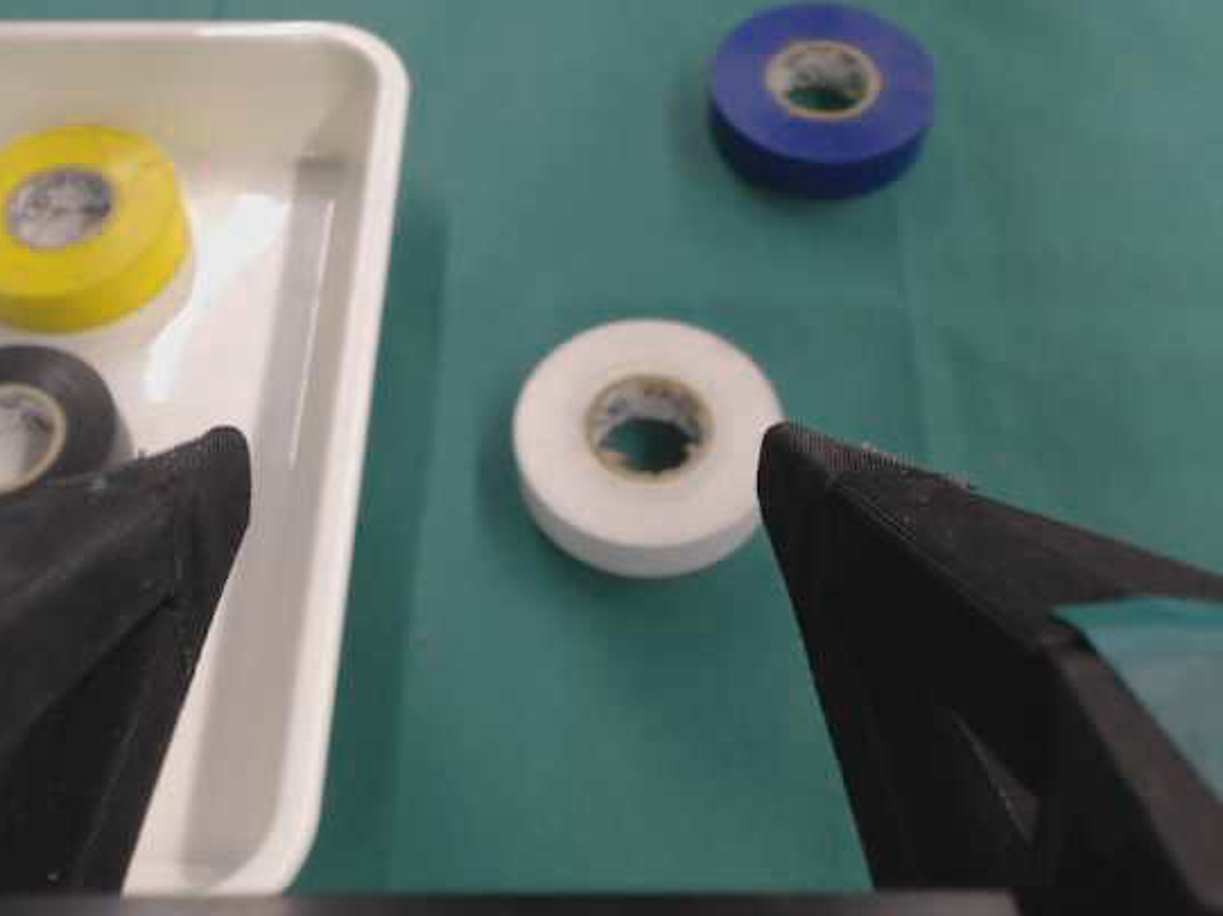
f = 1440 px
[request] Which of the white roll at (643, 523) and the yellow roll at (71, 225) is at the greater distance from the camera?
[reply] That would be the yellow roll.
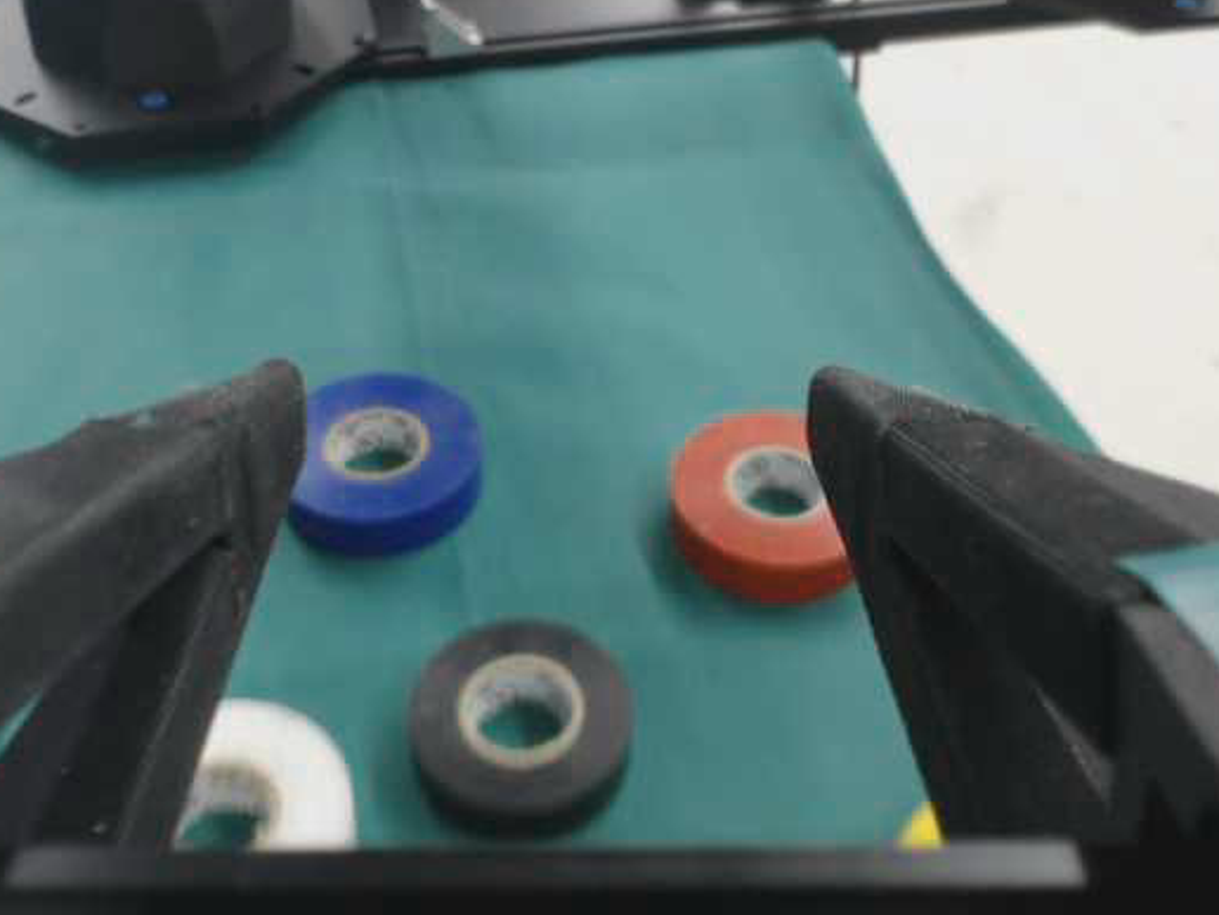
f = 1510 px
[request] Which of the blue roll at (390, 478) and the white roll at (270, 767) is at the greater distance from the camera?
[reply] That would be the blue roll.
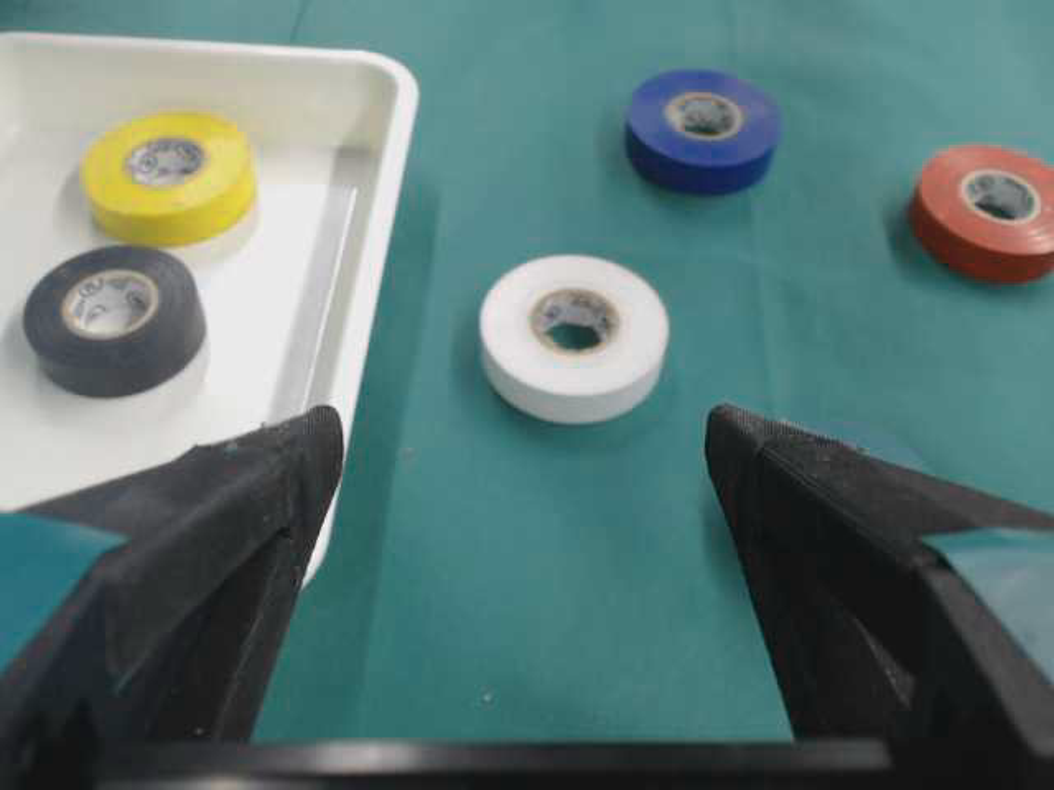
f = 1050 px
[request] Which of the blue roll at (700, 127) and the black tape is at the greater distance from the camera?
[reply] That would be the blue roll.
